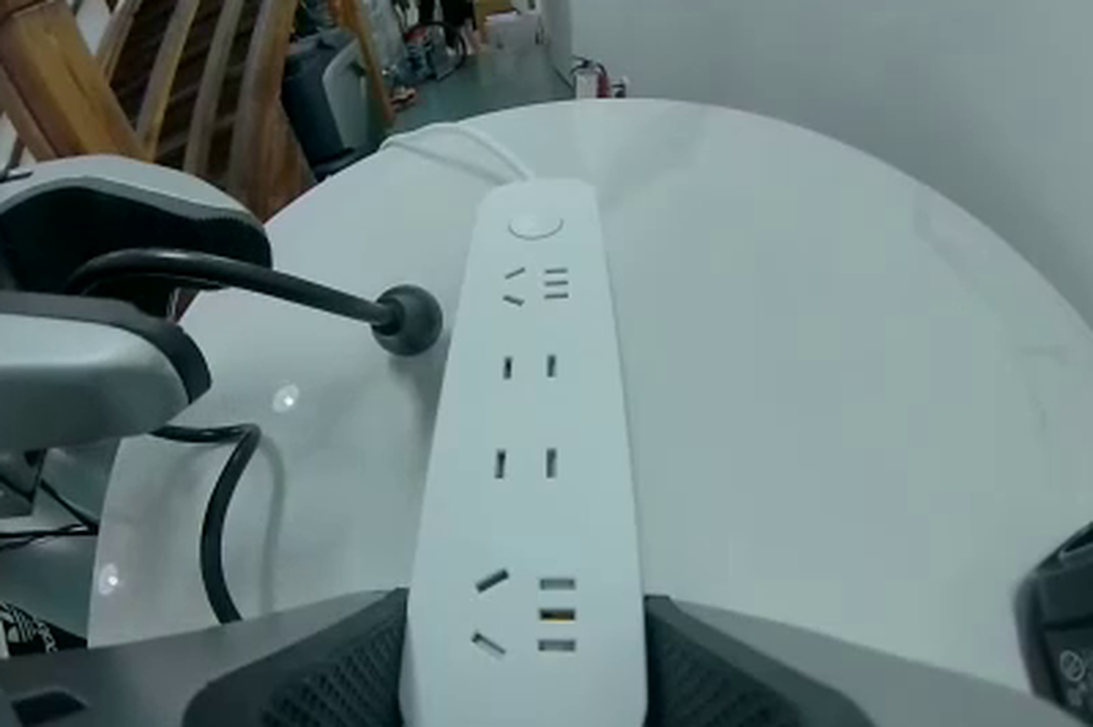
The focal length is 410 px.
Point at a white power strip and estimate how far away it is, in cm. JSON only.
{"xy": [526, 602], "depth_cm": 8.4}
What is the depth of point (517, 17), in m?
3.140
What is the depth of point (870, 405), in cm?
13.8
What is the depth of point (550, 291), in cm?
12.3
